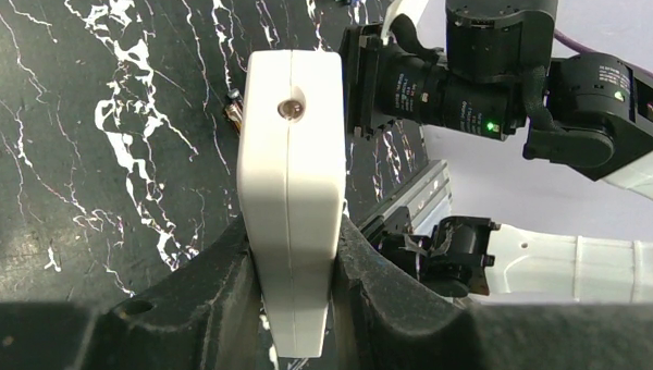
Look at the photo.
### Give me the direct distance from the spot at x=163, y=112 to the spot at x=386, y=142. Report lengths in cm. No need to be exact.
38

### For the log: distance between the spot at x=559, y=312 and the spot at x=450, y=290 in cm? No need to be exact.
52

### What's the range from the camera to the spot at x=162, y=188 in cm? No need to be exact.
34

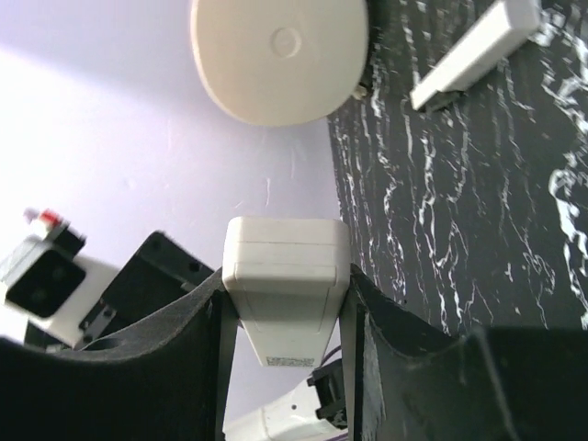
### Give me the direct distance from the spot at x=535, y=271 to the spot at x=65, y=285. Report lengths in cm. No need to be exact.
36

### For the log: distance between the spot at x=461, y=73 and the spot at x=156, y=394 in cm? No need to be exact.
36

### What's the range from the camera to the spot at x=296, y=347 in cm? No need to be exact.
17

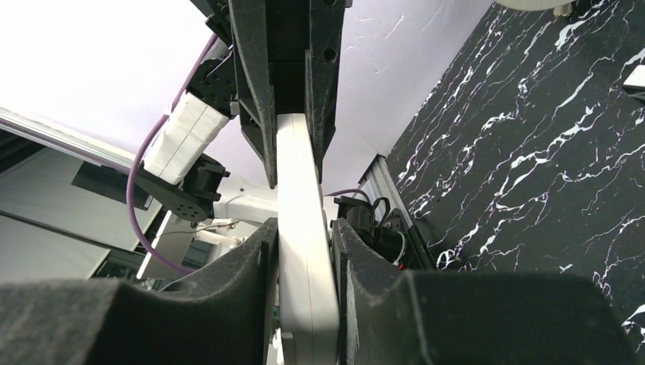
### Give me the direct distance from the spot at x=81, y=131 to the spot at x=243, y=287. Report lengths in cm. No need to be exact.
91

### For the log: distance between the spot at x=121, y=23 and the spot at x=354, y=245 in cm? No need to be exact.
78

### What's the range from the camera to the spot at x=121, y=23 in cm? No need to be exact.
67

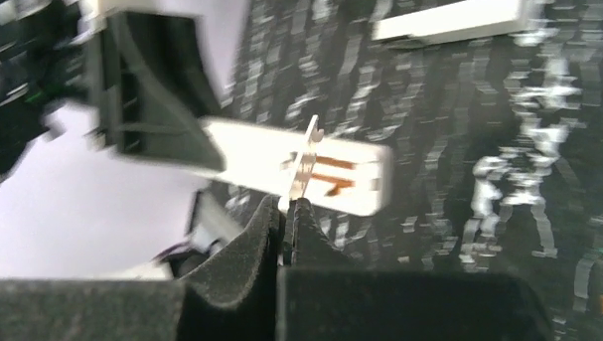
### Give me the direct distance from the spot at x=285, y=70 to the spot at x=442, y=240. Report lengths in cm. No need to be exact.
37

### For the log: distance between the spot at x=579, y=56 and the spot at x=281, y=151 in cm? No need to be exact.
23

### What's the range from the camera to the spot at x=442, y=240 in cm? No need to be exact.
39

